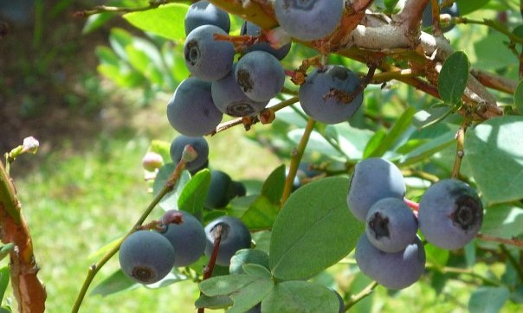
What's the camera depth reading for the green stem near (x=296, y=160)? About 32.6 centimeters
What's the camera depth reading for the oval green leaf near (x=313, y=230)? About 27.6 centimeters
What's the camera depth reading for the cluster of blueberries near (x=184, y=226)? About 29.8 centimeters
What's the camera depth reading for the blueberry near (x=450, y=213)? About 24.0 centimeters
